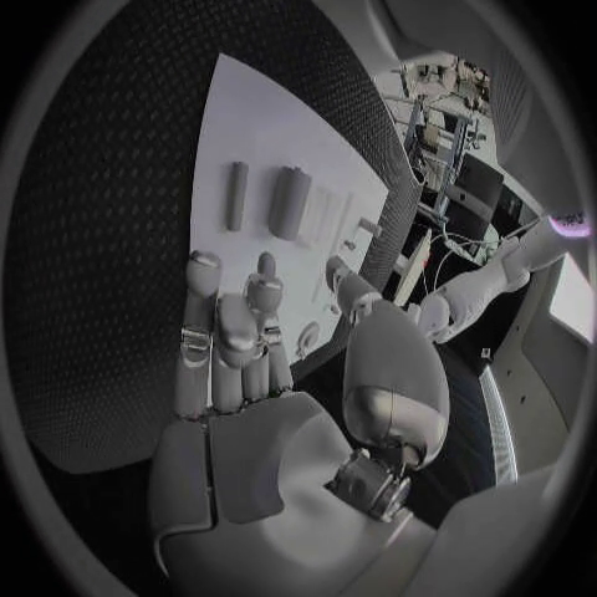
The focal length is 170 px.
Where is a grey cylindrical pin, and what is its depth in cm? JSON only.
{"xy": [292, 185], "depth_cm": 14.4}
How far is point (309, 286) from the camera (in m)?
0.293
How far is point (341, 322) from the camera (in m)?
0.512
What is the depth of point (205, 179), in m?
0.117
